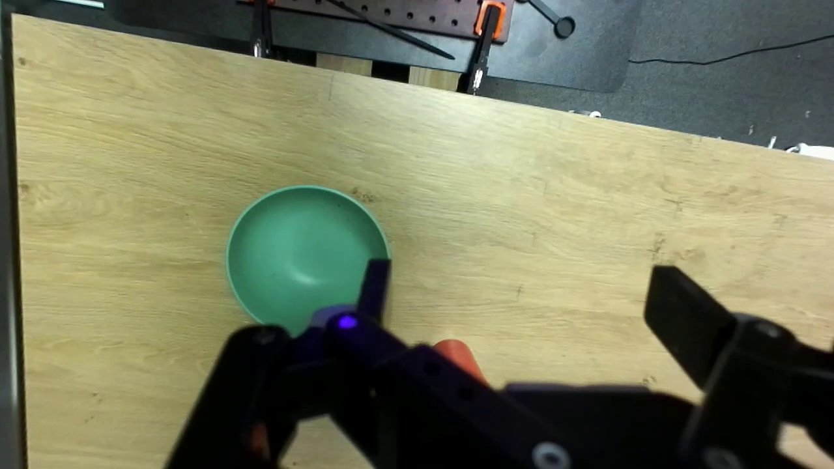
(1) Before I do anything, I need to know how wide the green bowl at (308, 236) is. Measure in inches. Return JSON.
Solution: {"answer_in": 6}
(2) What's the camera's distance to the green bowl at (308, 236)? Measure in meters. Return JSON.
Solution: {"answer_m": 0.50}
